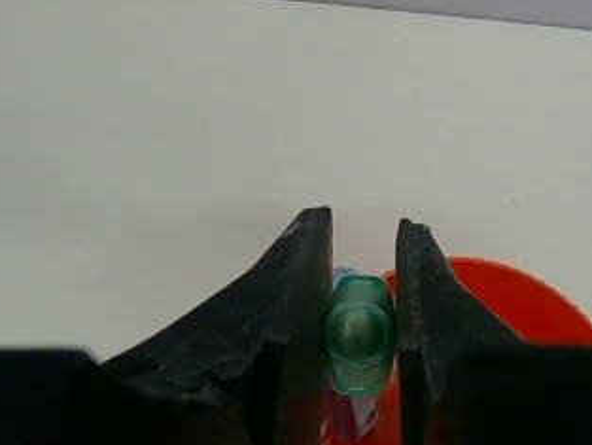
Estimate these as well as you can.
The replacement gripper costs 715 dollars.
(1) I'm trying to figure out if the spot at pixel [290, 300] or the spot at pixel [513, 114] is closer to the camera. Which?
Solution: The spot at pixel [290, 300] and the spot at pixel [513, 114] differ in depth, and the closer of them is the spot at pixel [290, 300].
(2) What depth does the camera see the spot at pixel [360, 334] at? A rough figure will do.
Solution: In this image, the depth of the spot at pixel [360, 334] is roughly 0.12 m.
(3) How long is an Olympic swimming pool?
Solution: 50 metres
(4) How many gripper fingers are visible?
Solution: There are two gripper fingers visible.
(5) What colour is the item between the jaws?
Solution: Green
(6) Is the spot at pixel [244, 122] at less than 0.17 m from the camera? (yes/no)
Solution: No
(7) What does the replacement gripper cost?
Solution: The replacement gripper costs 715 dollars.
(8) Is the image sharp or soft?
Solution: Soft and slightly blurry
